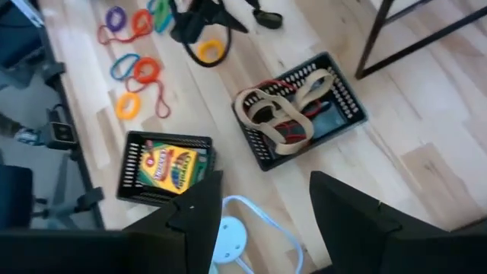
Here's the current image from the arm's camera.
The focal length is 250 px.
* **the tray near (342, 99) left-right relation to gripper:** right
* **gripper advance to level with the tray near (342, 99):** 25.4 cm
